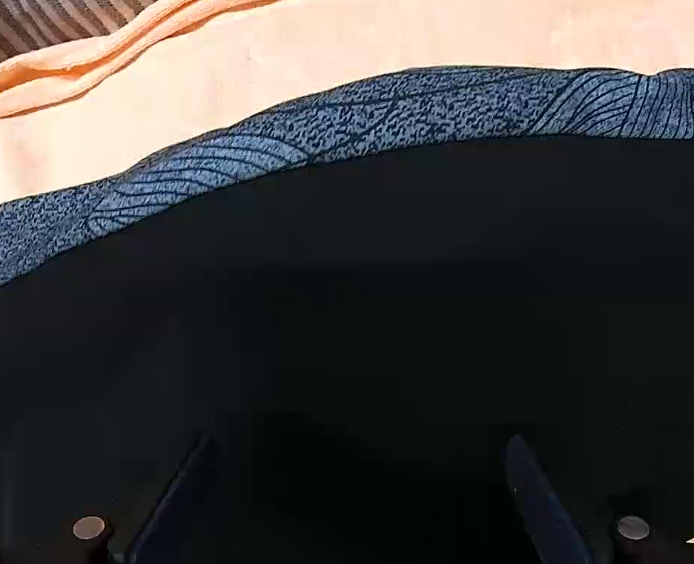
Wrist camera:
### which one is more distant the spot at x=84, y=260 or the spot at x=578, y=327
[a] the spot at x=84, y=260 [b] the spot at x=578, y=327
a

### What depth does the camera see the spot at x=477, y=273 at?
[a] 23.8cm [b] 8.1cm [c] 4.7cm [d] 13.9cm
d

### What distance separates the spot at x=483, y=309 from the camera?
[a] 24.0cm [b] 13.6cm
b

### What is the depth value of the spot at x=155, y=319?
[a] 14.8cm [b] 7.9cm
a

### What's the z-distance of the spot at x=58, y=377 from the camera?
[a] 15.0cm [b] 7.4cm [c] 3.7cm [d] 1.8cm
a

